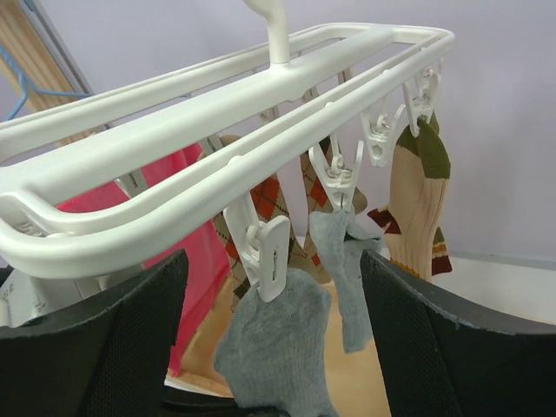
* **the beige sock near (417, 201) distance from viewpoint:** 32.8 cm.
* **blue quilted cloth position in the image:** Blue quilted cloth not visible.
